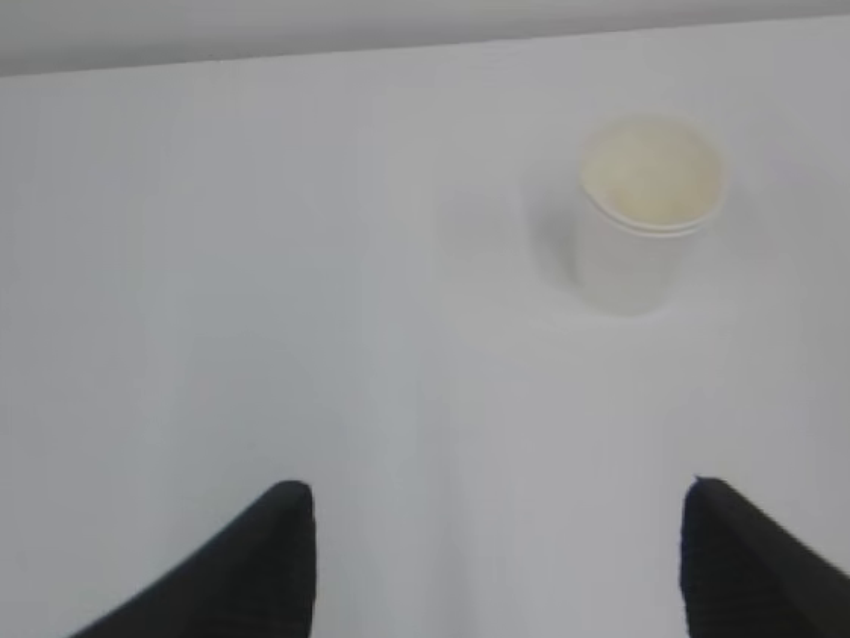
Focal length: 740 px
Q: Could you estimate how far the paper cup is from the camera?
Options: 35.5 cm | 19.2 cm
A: 35.5 cm
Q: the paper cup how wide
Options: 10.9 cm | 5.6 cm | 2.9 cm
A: 5.6 cm
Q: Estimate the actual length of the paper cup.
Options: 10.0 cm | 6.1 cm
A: 10.0 cm
